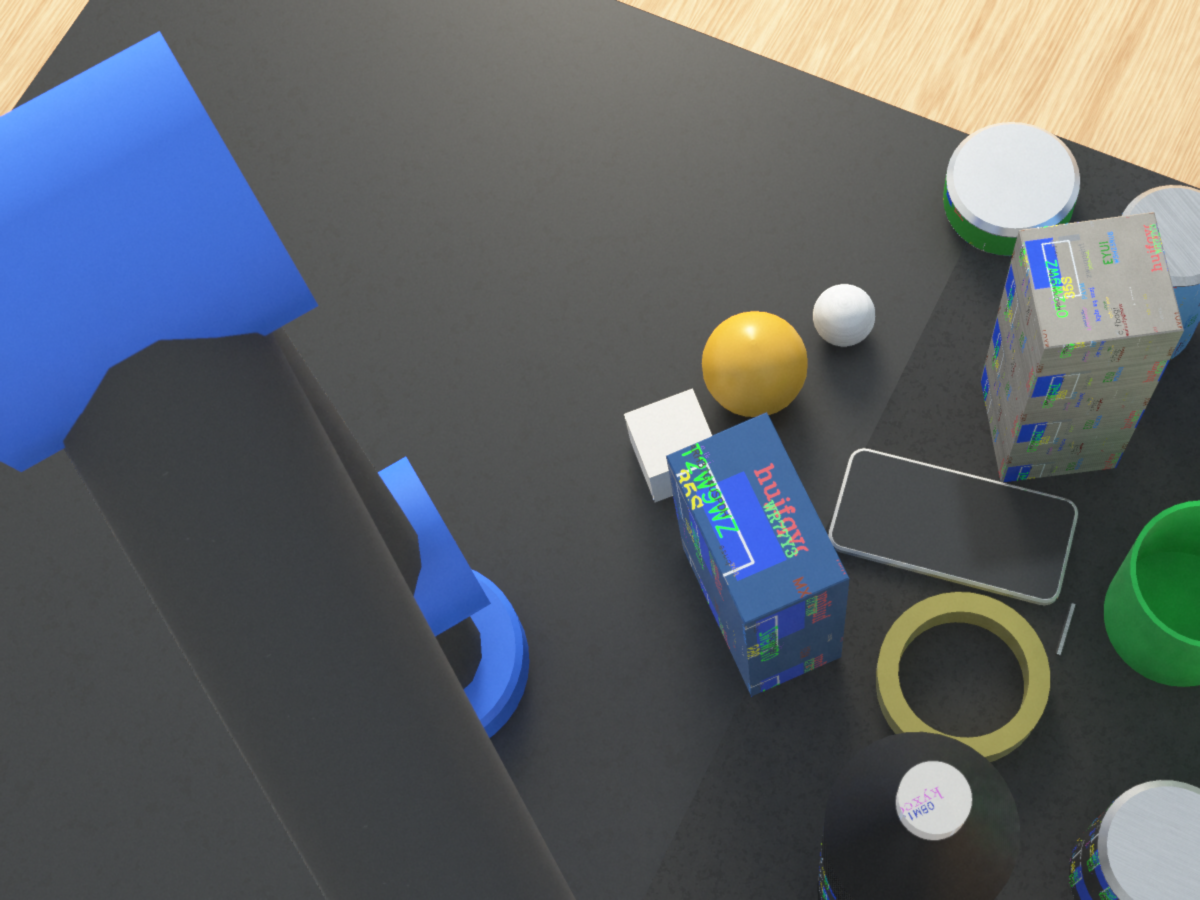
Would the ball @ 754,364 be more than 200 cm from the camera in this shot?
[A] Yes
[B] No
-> [B]
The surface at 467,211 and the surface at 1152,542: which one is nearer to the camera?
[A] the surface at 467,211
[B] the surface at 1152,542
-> [B]
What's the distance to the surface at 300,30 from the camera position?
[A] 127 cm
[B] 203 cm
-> [A]
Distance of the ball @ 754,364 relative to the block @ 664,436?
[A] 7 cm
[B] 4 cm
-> [A]
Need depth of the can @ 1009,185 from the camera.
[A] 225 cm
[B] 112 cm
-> [B]
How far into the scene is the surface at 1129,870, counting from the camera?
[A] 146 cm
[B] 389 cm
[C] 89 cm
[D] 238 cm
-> [C]
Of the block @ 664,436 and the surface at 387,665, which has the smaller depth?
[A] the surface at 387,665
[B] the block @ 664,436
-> [A]
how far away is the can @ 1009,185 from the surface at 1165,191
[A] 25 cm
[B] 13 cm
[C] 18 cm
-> [B]
